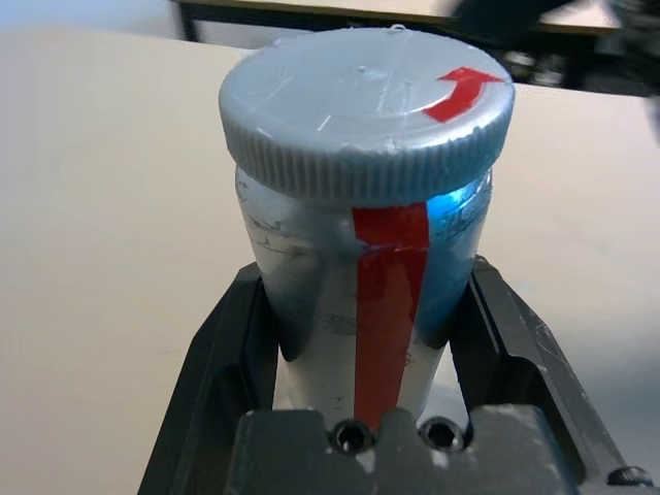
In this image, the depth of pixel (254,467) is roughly 0.057 m.
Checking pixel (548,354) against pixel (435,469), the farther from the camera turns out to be pixel (548,354).
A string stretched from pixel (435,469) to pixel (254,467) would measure 0.025 m.
